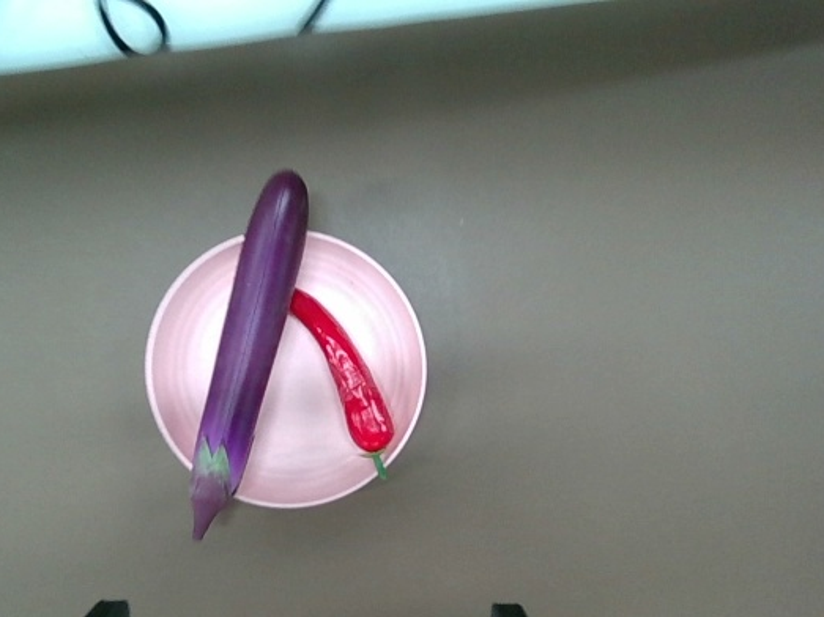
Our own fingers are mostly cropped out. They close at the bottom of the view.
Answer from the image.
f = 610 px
**Question:** Is the tool tip left of the pink plate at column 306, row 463?
**Answer:** No

**Question:** How far is the pink plate in front of your fingers, counting only the direction they point? Tell me briefly.
**Answer:** Roughly 293mm ahead of the tips.

